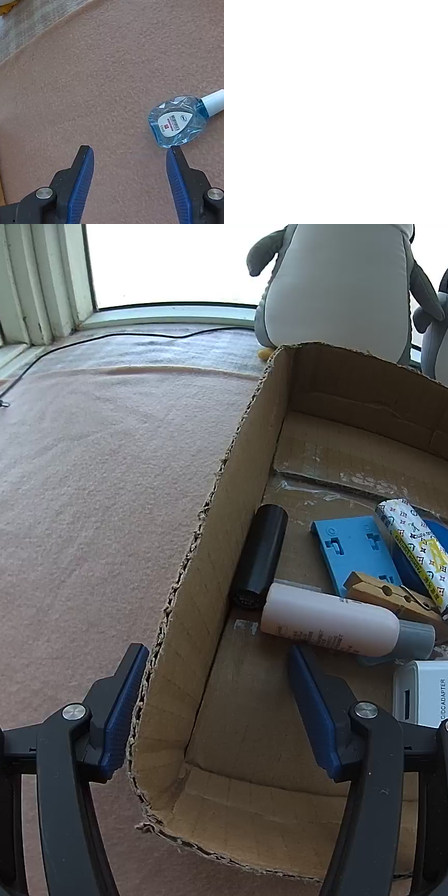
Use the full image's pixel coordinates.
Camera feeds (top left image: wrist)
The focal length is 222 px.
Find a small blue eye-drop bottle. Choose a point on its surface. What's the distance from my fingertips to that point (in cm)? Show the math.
Where the fingertips would meet: pixel (131, 156), depth ≈ 12.9 cm
Small blue eye-drop bottle: pixel (179, 120), depth ≈ 13.7 cm
Ahead = object depth - fingertip depth = 13.7 - 12.9 = 0.8 cm
Right of the fingertips ≈ 3.0 cm
Down from the fingertips ≈ -2.0 cm
Distance = sqrt(ahead^2 + right^2 + down^2) = sqrt(0.8^2 + 3.0^2 + (-2.0)^2) = 3.7 cm
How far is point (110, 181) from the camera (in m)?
0.165
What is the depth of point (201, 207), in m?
0.071
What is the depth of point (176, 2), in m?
0.170
